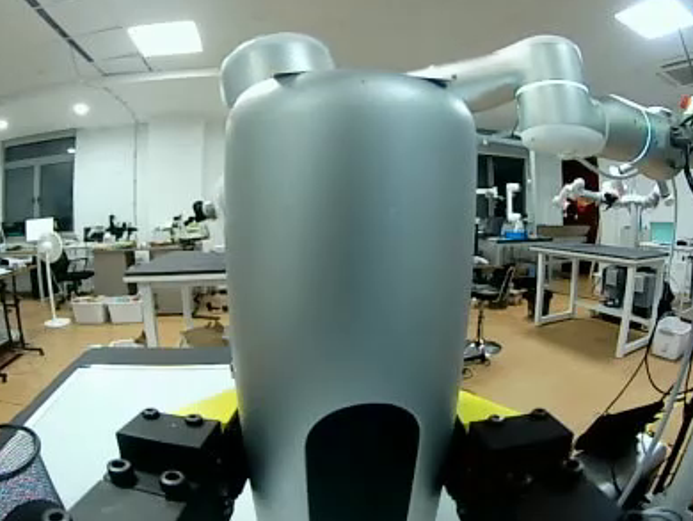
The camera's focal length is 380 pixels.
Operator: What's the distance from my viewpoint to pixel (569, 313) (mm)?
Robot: 3303 mm
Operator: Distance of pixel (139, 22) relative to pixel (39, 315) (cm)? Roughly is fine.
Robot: 336 cm
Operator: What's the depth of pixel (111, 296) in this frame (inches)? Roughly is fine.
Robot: 140 in
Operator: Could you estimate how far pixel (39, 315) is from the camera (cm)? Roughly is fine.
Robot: 327 cm
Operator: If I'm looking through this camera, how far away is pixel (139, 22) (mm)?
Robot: 2200 mm
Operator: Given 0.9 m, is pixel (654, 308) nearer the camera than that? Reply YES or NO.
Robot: NO
